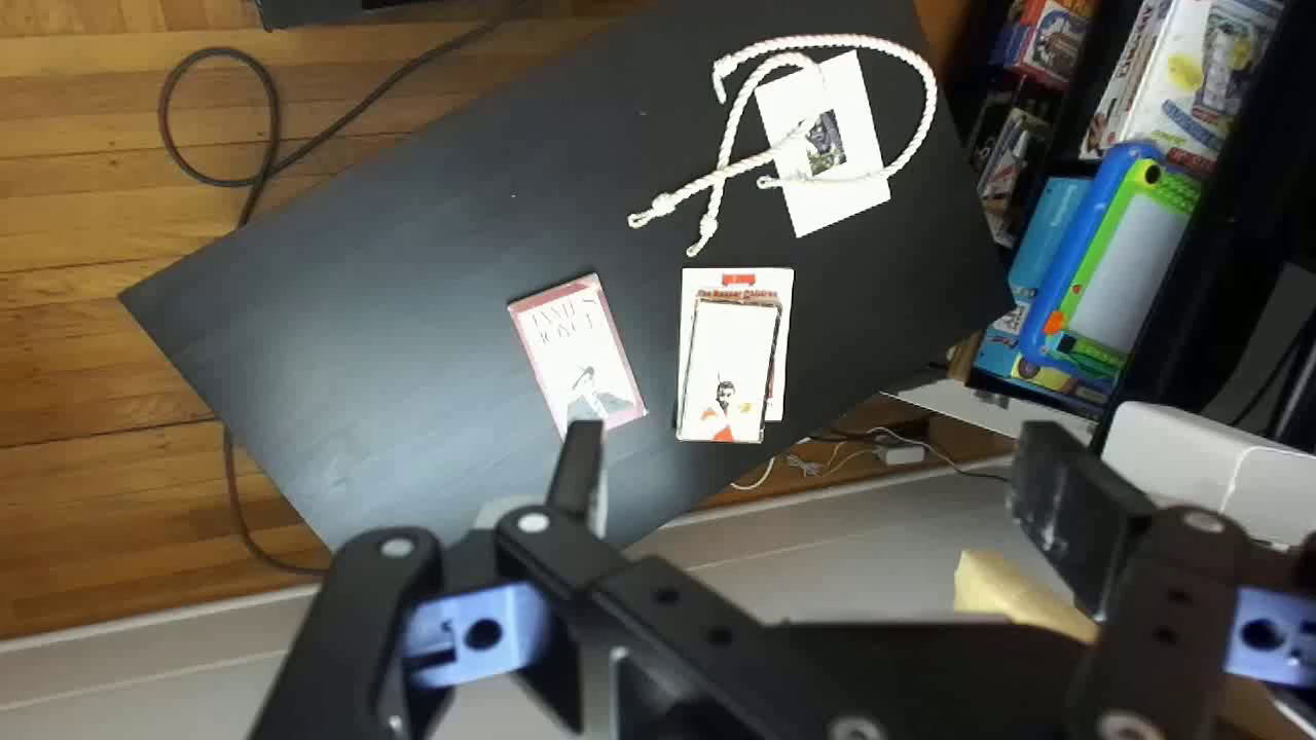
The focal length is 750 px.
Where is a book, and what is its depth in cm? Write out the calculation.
Pixel: (559, 317)
Edge pixels: (551, 289), (599, 418)
Apparent size = sqrt((599 - 551)^2 + (418 - 289)^2) = 138 px
Physical size ≈ 16.6 cm
Distance = focal length * physical size / apparent size = 750 * 16.6 / 138 = 90.2 cm
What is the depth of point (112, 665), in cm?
117.2
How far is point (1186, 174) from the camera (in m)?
1.054
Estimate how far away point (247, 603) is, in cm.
128.4
